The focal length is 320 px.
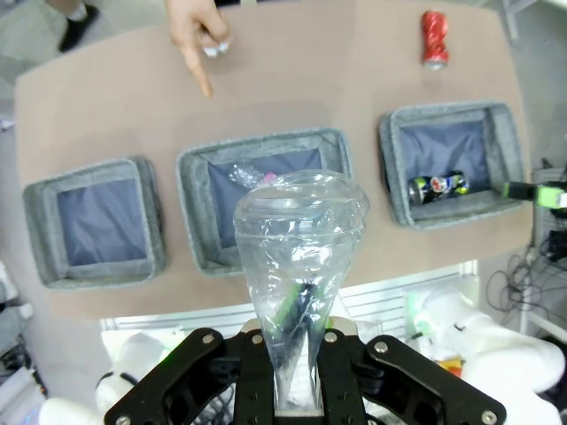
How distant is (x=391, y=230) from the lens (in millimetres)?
616

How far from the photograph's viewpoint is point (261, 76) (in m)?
0.57

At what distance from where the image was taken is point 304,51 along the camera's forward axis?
0.56 metres

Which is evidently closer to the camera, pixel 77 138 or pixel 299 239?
pixel 299 239

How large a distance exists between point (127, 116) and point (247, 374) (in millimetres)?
613

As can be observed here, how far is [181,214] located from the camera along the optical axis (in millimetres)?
591

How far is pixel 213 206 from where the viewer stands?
1.918 feet

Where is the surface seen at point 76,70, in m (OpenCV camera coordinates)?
(-0.453, -0.317, 0.540)

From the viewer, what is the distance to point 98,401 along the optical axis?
51.4 centimetres

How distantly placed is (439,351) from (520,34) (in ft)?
6.64

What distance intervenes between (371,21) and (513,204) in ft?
1.55

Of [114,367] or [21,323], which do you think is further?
[21,323]

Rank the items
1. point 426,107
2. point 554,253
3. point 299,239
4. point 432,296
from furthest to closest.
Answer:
point 554,253, point 432,296, point 426,107, point 299,239

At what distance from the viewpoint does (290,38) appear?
559 millimetres

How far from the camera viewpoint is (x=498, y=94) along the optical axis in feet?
1.94

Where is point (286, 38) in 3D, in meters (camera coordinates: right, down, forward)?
(0.001, -0.346, 0.558)

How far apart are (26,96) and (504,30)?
2.33 m

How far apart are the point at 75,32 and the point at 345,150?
1769 millimetres

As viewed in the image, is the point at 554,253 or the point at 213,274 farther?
the point at 554,253

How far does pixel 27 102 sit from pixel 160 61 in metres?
0.36

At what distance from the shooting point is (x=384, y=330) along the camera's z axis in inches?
31.55

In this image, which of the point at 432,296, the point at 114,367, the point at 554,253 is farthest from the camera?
the point at 554,253

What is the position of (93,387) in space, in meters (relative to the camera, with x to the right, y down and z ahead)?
(-1.221, 1.081, 1.577)
